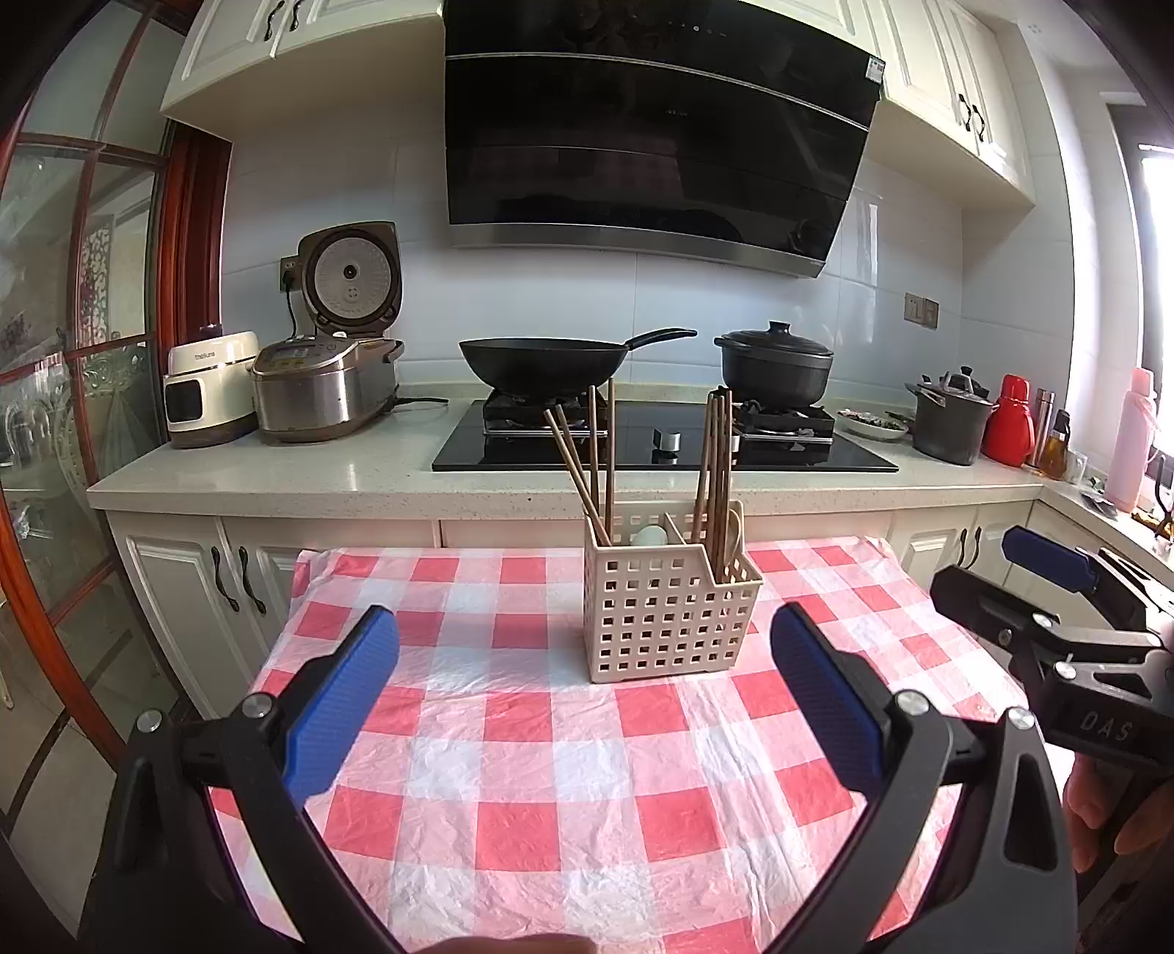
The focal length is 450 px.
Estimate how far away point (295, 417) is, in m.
0.682
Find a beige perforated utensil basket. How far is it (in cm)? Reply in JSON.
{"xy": [658, 614], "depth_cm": 35.5}
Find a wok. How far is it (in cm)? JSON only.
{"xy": [536, 369], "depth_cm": 70.7}
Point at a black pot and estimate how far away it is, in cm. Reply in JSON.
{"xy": [776, 369], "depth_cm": 75.5}
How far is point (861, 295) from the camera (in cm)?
108.1
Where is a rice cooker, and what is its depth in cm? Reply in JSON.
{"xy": [210, 409], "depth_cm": 66.9}
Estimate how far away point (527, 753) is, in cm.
30.7
